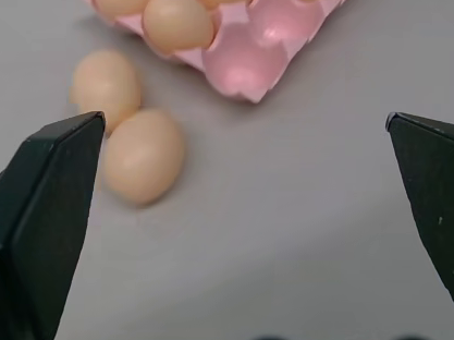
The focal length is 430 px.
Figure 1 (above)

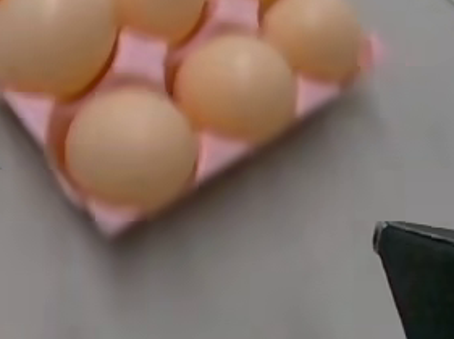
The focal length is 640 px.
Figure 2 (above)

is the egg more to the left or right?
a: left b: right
a
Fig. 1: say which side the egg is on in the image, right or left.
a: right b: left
b
